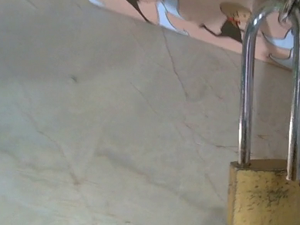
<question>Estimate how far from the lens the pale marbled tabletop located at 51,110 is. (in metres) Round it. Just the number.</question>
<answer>0.17</answer>
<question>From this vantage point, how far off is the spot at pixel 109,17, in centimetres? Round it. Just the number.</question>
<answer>17</answer>
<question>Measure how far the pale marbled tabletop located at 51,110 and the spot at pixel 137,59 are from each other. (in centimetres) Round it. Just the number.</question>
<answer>5</answer>
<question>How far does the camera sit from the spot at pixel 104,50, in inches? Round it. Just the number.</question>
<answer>7</answer>
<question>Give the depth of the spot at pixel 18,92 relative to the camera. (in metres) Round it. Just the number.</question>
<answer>0.18</answer>
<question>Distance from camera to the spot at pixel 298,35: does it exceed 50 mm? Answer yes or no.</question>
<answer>yes</answer>
